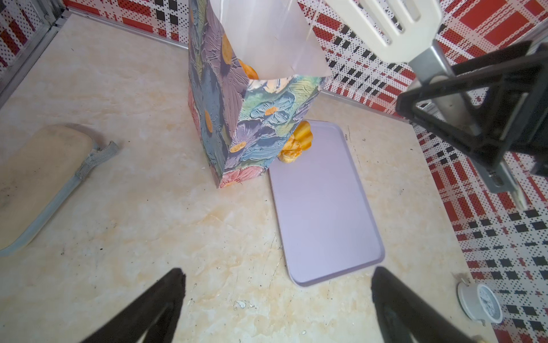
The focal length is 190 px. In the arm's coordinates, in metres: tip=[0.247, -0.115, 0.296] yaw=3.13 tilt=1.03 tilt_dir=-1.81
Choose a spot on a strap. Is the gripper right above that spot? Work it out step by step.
Strap: pixel (104, 154)
Where the gripper would land: (217, 287)
Gap right in the image ≈ -0.212 m
Gap up in the image ≈ 0.181 m
Image right, in the arm's axes = (cos(yaw), sin(yaw)) = (cos(3.13), sin(3.13)) = (-1.000, 0.012)
Image up, in the arm's axes = (-sin(yaw), cos(yaw)) = (-0.012, -1.000)
Move = gap right × image right + gap up × image up = -0.212 × (-1.000, 0.012) + 0.181 × (-0.012, -1.000) = (0.210, -0.184) m
Goal = tip + move = (0.247, -0.115) + (0.210, -0.184) = (0.457, -0.299) m
Distance to move = √(0.210² + (-0.184)²) = 0.279 m
Lined up (within 0.02 m)? 0.279 ≥ 0.02, so no
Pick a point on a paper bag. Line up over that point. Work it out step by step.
Paper bag: pixel (252, 119)
Where the gripper would land: (217, 287)
Gap right in the image ≈ -0.004 m
Gap up in the image ≈ 0.164 m
Image right, in the arm's axes = (cos(yaw), sin(yaw)) = (cos(3.13), sin(3.13)) = (-1.000, 0.012)
Image up, in the arm's axes = (-sin(yaw), cos(yaw)) = (-0.012, -1.000)
Move = gap right × image right + gap up × image up = -0.004 × (-1.000, 0.012) + 0.164 × (-0.012, -1.000) = (0.002, -0.164) m
Goal = tip + move = (0.247, -0.115) + (0.002, -0.164) = (0.249, -0.279) m
Distance to move = √(0.002² + (-0.164)²) = 0.164 m
Already lined up (within 0.02 m)? 0.164 ≥ 0.02, so no
